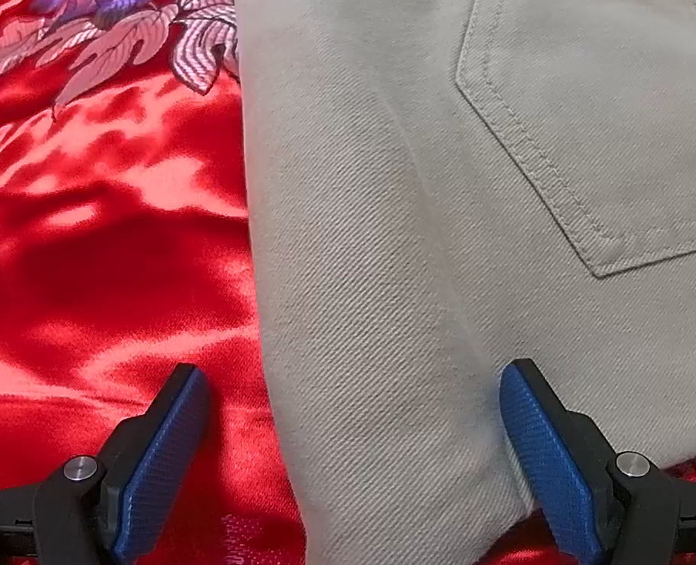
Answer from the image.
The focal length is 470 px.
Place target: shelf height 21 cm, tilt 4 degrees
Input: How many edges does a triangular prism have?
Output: Nine edges
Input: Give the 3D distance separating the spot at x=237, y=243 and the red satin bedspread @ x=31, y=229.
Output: 3.5 in
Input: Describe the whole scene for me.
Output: A light grey twill garment with a stitched pocket lies on glossy red fabric, which has an embroidered pattern in the top left corner. Two black gripper fingers with blue pads reach in from the bottom corners, one on each side.
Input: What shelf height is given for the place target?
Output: The shelf height given is 21 cm.
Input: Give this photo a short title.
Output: Gripper Reaching for Grey Garment
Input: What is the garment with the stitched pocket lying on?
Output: It is lying on a shiny red fabric.
